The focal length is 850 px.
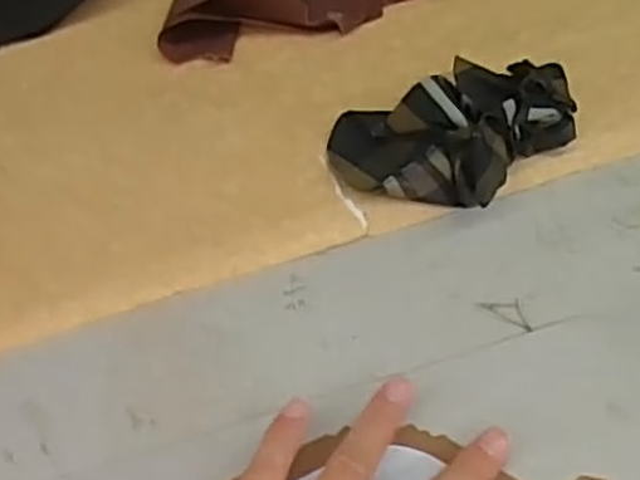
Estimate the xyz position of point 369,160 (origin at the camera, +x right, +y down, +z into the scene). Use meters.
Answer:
(0.024, -0.039, 0.416)

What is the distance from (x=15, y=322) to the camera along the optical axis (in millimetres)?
371

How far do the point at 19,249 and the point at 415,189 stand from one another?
7.35 inches

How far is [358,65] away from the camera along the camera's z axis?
0.462m

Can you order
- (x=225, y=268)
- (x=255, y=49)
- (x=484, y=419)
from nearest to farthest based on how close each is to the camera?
(x=484, y=419) → (x=225, y=268) → (x=255, y=49)

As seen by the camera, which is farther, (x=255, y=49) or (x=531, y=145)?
(x=255, y=49)

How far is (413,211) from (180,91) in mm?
145

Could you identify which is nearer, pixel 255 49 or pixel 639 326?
pixel 639 326

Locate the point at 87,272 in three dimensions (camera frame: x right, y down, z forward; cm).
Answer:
(-10.5, 1.5, 38.6)

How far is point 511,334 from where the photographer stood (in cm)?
36.6

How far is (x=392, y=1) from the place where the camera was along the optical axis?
1.624 ft

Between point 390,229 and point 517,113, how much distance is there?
79 mm

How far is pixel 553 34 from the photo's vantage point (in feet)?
1.565

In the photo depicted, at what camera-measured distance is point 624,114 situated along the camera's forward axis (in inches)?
17.20

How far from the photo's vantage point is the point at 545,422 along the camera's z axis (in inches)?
13.39

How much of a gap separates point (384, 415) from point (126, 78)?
0.246 metres

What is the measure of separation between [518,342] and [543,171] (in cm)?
9.7

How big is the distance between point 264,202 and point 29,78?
16.1 cm

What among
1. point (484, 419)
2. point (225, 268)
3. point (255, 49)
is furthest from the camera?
point (255, 49)

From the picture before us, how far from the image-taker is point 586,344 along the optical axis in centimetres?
36.2

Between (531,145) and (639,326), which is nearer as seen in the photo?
(639,326)

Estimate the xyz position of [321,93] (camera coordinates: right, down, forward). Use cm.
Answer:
(0.1, -7.7, 44.9)

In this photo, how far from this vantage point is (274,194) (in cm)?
40.8
